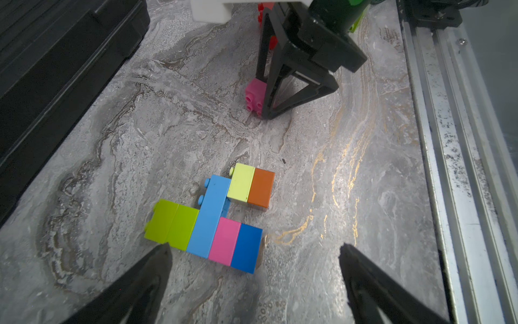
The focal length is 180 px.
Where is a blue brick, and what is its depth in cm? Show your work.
Position in the image: (200, 243)
Edge pixels: (199, 212), (219, 219)
Span in the image = sqrt((219 - 199)**2 + (219 - 212)**2) = 21 px
Real span ~ 1.8 cm
Depth = focal length * real span / span in the image = 180 * 1.8 / 21 = 15.4 cm
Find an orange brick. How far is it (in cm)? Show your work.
Position in the image: (261, 187)
Edge pixels: (251, 185), (271, 190)
Span in the image = sqrt((271 - 251)**2 + (190 - 185)**2) = 21 px
Real span ~ 1.9 cm
Depth = focal length * real span / span in the image = 180 * 1.9 / 21 = 16.3 cm
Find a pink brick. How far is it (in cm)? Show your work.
Position in the image: (227, 231)
Edge pixels: (214, 238), (235, 244)
Span in the image = sqrt((235 - 214)**2 + (244 - 238)**2) = 22 px
Real span ~ 1.9 cm
Depth = focal length * real span / span in the image = 180 * 1.9 / 22 = 15.5 cm
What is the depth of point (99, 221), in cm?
18.5
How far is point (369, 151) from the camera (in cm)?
20.9
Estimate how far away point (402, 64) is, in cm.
25.4
